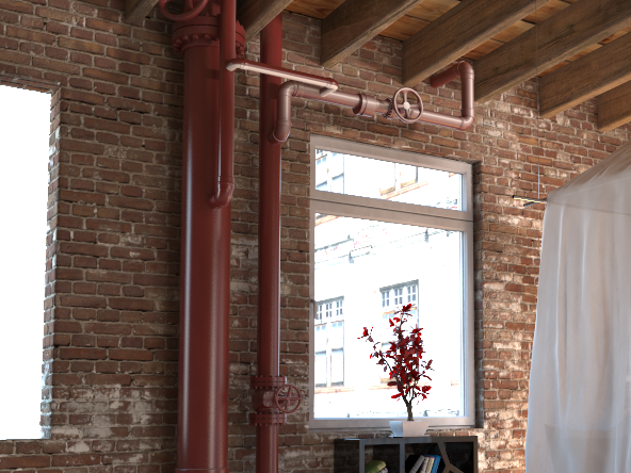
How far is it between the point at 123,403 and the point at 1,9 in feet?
6.72

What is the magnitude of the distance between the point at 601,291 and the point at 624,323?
0.21m

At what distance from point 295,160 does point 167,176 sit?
79 centimetres

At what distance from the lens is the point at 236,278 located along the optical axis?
5.38 meters

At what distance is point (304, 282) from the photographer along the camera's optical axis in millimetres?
5575

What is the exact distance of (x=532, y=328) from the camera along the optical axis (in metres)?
6.35

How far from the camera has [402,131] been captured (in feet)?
20.0

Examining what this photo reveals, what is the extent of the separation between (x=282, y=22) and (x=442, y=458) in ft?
9.06

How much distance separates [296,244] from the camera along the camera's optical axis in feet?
18.4

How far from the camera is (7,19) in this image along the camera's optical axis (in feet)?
16.6

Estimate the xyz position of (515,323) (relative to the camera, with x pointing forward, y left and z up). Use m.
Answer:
(6.28, -1.36, -0.59)

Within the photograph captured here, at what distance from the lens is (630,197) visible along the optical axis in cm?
429

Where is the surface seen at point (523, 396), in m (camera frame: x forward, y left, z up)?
(6.22, -1.41, -1.09)

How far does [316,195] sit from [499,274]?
4.64 ft

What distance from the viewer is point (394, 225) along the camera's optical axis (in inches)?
238

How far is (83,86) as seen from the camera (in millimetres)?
5168

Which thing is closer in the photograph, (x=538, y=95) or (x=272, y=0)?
(x=272, y=0)

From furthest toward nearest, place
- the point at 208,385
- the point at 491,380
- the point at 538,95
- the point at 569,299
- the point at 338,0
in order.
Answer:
the point at 538,95 → the point at 491,380 → the point at 338,0 → the point at 208,385 → the point at 569,299

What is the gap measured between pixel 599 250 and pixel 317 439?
204 centimetres

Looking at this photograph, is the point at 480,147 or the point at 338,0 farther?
the point at 480,147

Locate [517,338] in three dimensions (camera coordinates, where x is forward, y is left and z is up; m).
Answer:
(6.27, -1.37, -0.69)

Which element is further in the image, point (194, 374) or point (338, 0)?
point (338, 0)

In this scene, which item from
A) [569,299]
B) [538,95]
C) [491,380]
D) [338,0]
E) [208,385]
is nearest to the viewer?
[569,299]
